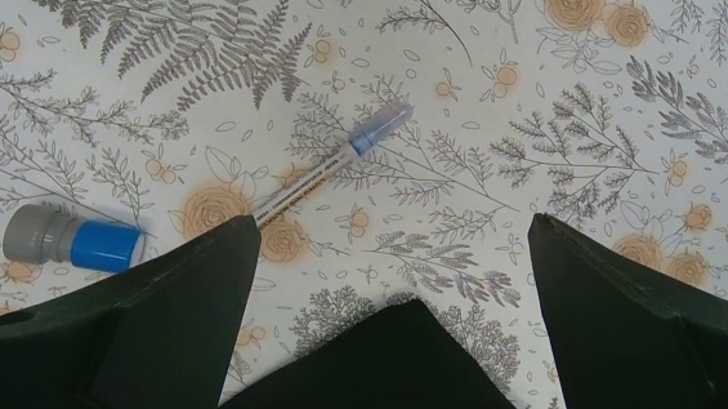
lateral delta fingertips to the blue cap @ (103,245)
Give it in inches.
left: 6.4 inches

